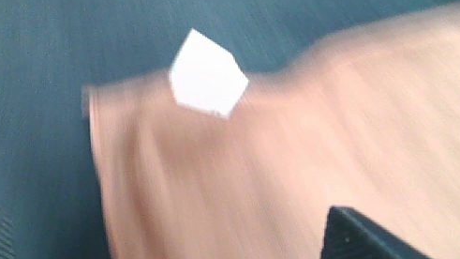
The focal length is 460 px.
Work out where to send the fingers, relative to themselves, to reach the tag.
A) 3 centimetres left / 0 centimetres up / 16 centimetres forward
B) 3 centimetres right / 0 centimetres up / 16 centimetres forward
B)
